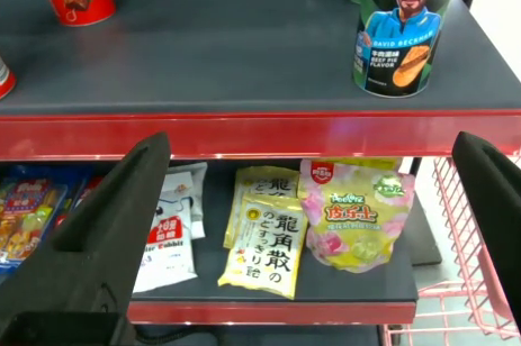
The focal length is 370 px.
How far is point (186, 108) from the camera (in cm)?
30.8
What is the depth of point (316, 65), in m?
0.348
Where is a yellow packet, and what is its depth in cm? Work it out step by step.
Position in the image: (263, 258)
Edges: (256, 288), (275, 197)
Span in the image = √((275 − 256)² + (288 − 197)²) = 93 px
True span ≈ 18.3 cm
Depth = focal length × true span ÷ span in the image = 370 × 18.3 ÷ 93 = 72.8 cm
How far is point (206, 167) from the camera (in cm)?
80.3
